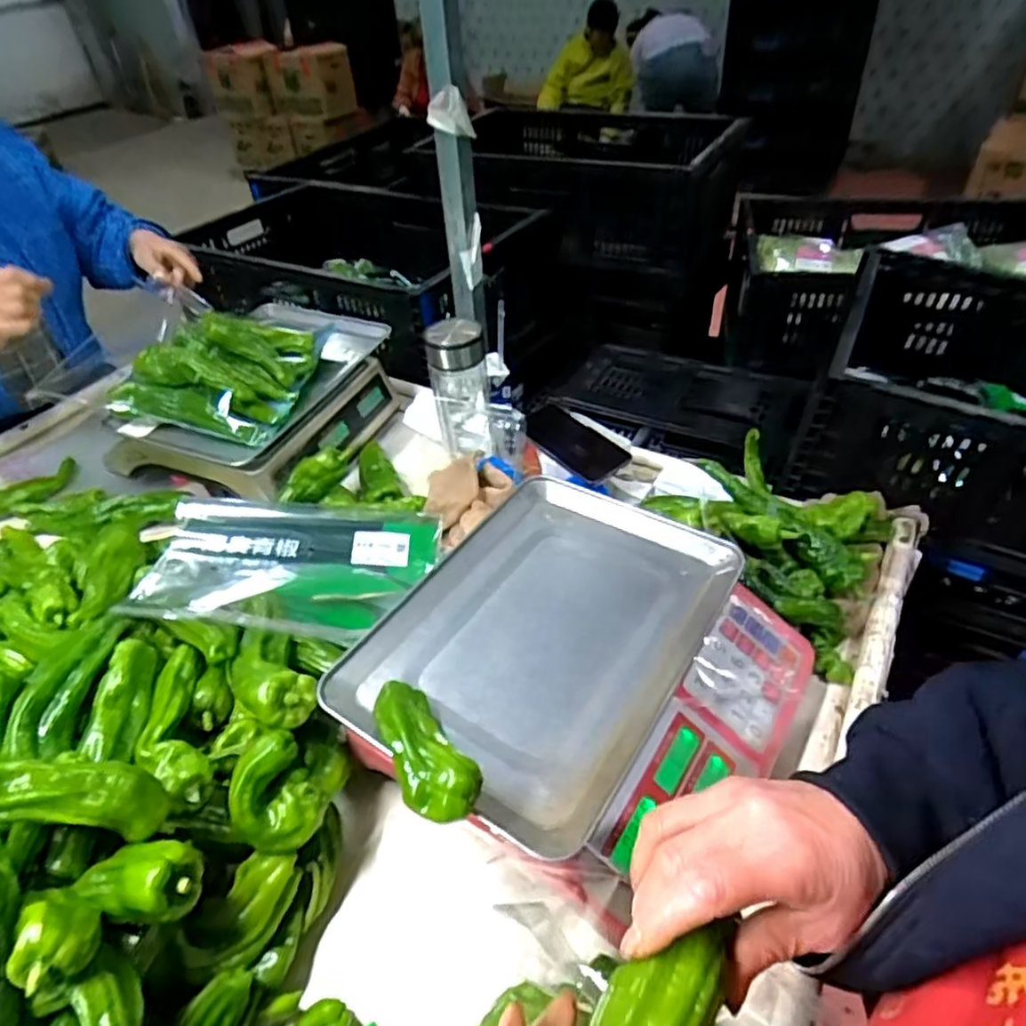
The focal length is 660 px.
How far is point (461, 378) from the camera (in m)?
0.758
